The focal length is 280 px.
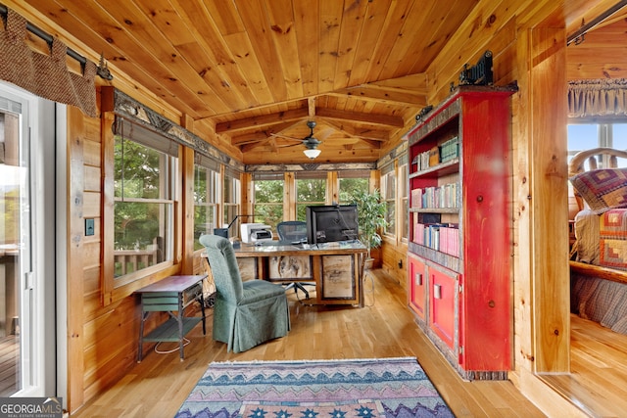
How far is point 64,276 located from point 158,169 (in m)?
1.47

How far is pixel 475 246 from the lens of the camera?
1.96 metres

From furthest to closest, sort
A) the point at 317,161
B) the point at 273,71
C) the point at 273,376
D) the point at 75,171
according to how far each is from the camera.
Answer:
1. the point at 317,161
2. the point at 273,71
3. the point at 273,376
4. the point at 75,171

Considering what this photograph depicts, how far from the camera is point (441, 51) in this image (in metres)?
2.90

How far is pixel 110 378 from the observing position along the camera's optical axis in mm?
2047

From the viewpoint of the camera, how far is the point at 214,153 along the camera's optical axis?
4.18 m

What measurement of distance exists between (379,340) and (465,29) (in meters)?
2.92

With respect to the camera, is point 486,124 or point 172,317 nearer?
point 486,124

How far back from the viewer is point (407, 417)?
1646mm

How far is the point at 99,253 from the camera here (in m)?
1.98

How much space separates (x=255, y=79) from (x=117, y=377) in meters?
2.68

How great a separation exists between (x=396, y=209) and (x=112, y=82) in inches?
160

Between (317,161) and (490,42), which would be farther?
(317,161)

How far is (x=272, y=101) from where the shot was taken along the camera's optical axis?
3148mm

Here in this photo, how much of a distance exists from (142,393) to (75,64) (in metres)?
2.24

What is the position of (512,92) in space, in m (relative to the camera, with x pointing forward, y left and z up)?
(1.90, -1.35, 0.79)

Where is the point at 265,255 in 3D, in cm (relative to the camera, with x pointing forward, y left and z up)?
(320, 56, -53)

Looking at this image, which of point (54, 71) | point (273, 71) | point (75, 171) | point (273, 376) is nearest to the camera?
point (54, 71)

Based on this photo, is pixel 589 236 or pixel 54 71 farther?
pixel 589 236

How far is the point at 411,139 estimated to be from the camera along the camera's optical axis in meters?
3.00

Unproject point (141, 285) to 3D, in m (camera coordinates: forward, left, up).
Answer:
(2.44, 1.50, -0.67)

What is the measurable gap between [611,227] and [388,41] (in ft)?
8.36

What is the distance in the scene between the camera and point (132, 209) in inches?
98.7
